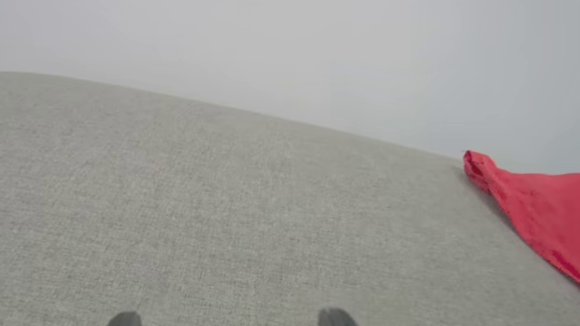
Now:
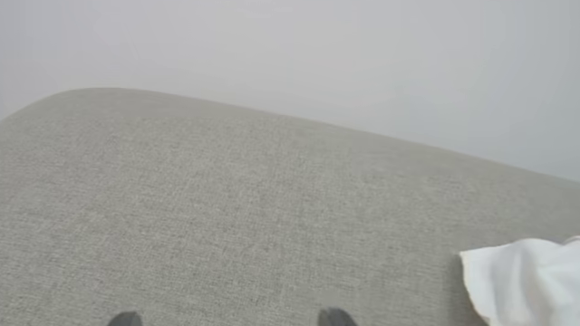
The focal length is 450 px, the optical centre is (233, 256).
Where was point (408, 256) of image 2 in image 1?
[309, 248]
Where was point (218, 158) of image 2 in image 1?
[114, 146]
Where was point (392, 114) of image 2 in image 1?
[313, 101]
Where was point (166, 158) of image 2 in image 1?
[54, 147]
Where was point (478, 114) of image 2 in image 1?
[396, 101]
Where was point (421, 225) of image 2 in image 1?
[326, 213]
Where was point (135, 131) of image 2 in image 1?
[24, 118]
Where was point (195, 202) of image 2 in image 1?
[80, 195]
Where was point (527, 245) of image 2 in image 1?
moved
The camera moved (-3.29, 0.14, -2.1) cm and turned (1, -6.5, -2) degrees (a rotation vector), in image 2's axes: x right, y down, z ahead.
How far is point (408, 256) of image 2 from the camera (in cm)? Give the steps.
Same point in image 1: (309, 248)
Lens distortion: small
Without the rotation = (309, 248) rotated by (-1, 6.5, 2) degrees = (363, 259)
Parallax in x = 363 - 408 = -45 px
Pixels from centre = 363 - 233 = 130 px
Depth = (focal length * move right - pixels from centre * move ahead) / parallax = (450 * (-3.29) - 130 * (-2.1)) / (-45) = (-1480.5 - (-273)) / (-45) = -1207.5 / (-45) = 26.8 cm
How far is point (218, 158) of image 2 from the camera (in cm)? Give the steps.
Same point in image 1: (114, 146)
Lens distortion: small
Without the rotation = (114, 146) rotated by (-1, 6.5, 2) degrees = (171, 154)
Parallax in x = 171 - 218 = -47 px
Pixels from centre = 171 - 233 = -62 px
Depth = (focal length * move right - pixels from centre * move ahead) / parallax = (450 * (-3.29) - (-62) * (-2.1)) / (-47) = (-1480.5 - 130.2) / (-47) = -1610.7 / (-47) = 34.3 cm
